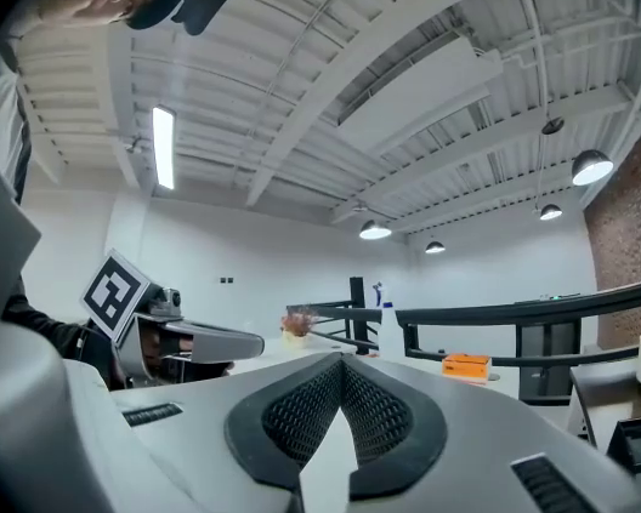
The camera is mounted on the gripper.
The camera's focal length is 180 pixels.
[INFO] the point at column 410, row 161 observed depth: 2.63 metres
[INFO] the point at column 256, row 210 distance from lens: 3.72 metres
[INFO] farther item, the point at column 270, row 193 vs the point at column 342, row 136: the point at column 270, row 193
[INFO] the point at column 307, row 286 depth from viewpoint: 3.99 metres
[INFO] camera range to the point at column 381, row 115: 1.57 metres
